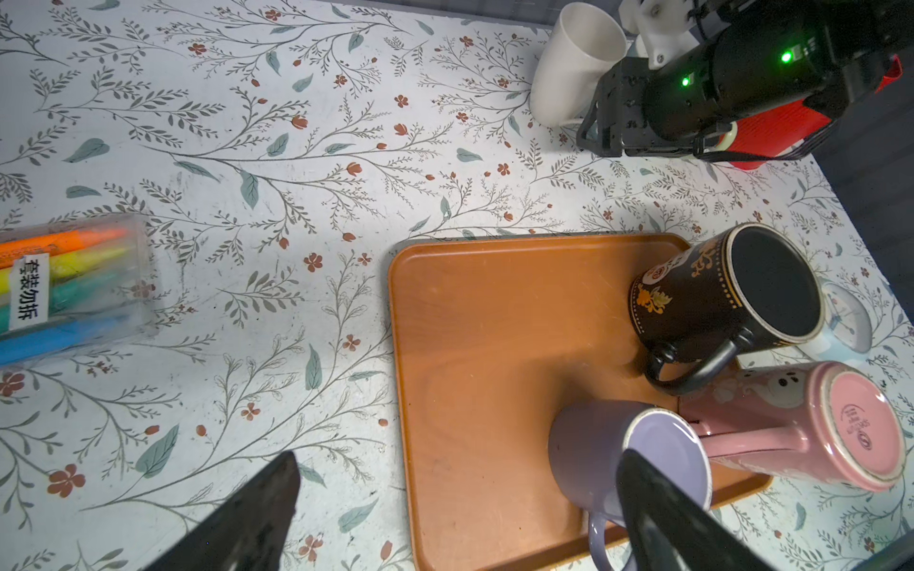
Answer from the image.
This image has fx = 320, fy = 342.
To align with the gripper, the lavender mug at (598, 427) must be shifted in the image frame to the left.
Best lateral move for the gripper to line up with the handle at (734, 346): right.
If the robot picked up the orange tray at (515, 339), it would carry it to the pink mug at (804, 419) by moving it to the right in the frame.
